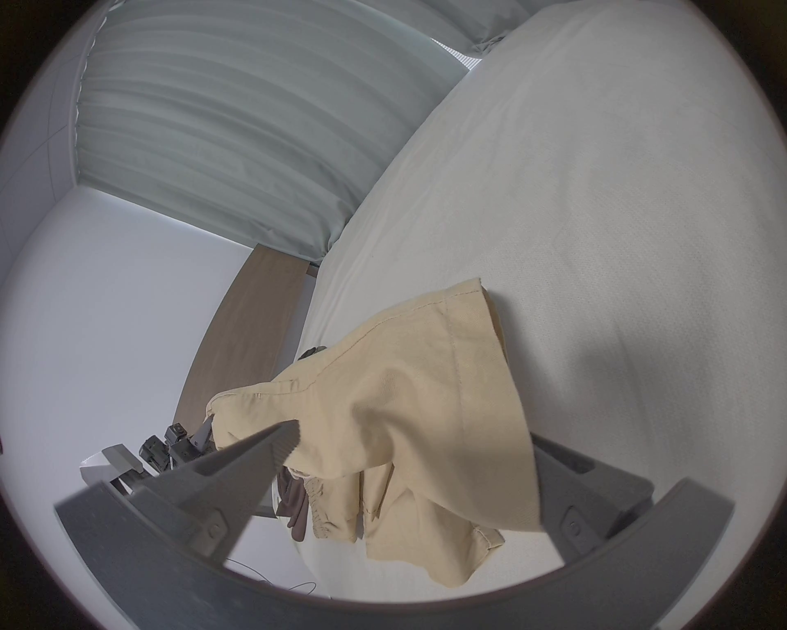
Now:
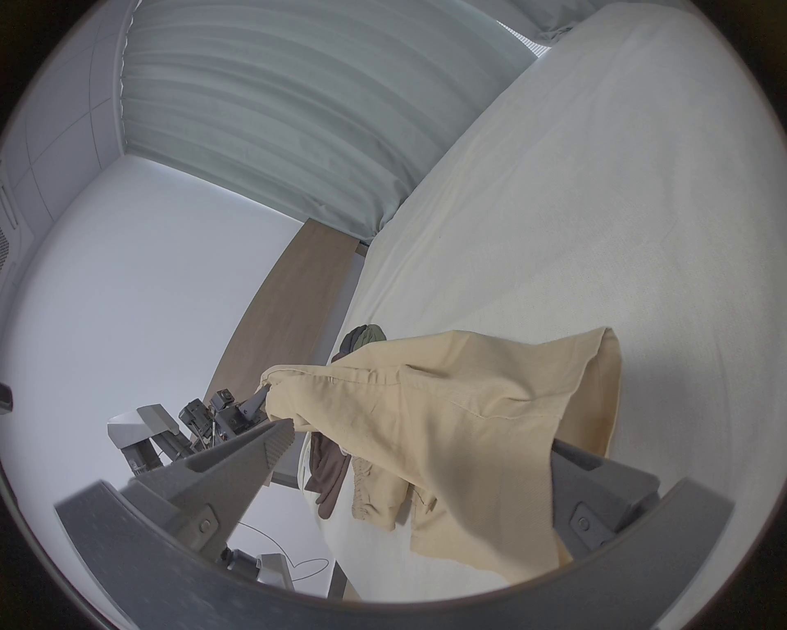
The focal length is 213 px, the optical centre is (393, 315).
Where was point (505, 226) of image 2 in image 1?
[421, 242]
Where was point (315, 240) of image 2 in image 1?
[265, 266]
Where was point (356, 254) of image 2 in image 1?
[307, 275]
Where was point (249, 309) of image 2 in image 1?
[203, 341]
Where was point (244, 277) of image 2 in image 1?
[196, 309]
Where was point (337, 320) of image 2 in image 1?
[292, 344]
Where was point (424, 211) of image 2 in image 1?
[363, 230]
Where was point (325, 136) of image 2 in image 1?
[268, 162]
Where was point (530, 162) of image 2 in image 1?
[446, 178]
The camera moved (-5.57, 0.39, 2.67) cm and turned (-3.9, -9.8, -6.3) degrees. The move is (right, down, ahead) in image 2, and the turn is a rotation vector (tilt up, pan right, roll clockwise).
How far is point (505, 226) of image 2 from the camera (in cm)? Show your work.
In image 1: (421, 242)
Lens distortion: too large to triangulate
Depth by eye ≈ 28.6 cm
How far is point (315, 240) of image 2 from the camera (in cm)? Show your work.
In image 1: (265, 266)
Lens distortion: too large to triangulate
Depth by eye ≈ 126.8 cm
